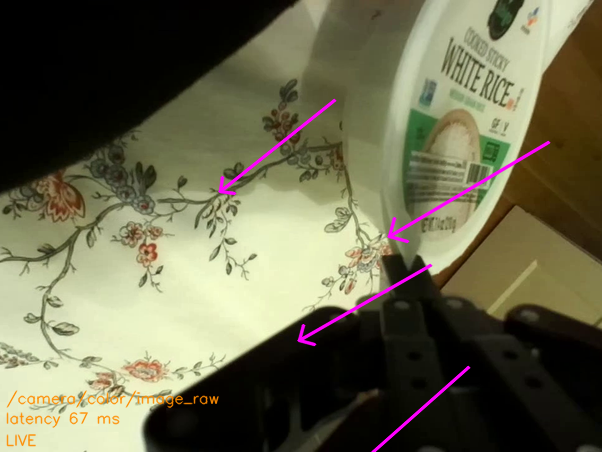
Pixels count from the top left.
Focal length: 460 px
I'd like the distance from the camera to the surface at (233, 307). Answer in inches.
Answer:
9.1 inches.
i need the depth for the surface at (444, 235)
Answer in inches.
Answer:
7.1 inches.
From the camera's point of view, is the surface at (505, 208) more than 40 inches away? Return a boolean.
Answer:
True
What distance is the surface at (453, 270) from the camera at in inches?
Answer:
63.1 inches.
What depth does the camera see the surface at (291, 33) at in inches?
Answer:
6.8 inches.
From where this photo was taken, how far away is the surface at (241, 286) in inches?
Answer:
9.0 inches.
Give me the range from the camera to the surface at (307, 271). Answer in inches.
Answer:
9.4 inches.
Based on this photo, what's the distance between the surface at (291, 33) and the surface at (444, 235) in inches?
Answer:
3.8 inches.
